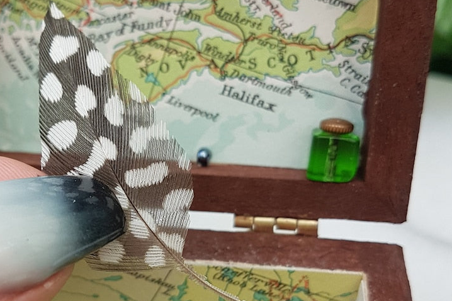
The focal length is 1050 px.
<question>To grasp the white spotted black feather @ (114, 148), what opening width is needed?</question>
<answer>Approximately 12 millimetres.</answer>
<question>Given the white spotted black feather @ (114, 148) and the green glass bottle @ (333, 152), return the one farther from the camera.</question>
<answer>The green glass bottle is the farther one.</answer>
